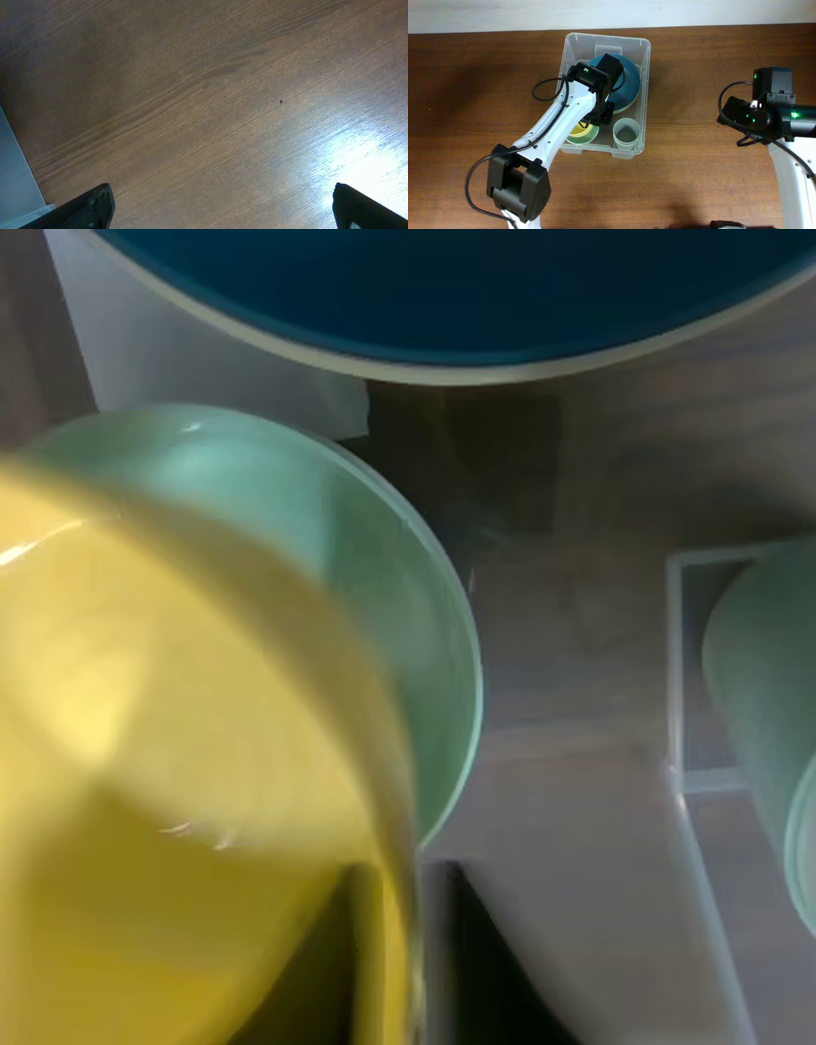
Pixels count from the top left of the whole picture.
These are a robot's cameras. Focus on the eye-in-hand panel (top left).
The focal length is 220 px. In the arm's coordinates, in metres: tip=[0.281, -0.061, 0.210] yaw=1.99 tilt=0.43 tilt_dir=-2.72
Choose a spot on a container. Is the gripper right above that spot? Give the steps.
Container: pixel (14, 177)
Spot straight below the gripper: (218, 139)
Error right in the picture: about -0.290 m
Error up in the picture: about -0.059 m
Picture right, in the arm's axes = (cos(yaw), sin(yaw)) = (cos(1.99), sin(1.99)) = (-0.407, 0.913)
Picture up, in the arm's axes = (-sin(yaw), cos(yaw)) = (-0.913, -0.407)
Move = error right * picture right + error up * picture up = -0.290 * (-0.407, 0.913) + (-0.059) * (-0.913, -0.407) = (0.172, -0.241) m
Goal = tip + move = (0.281, -0.061) + (0.172, -0.241) = (0.453, -0.302) m
Distance to move = sqrt(0.172^2 + (-0.241)^2) = 0.296 m
Lined up (within 0.02 m)? 0.296 >= 0.02, so no
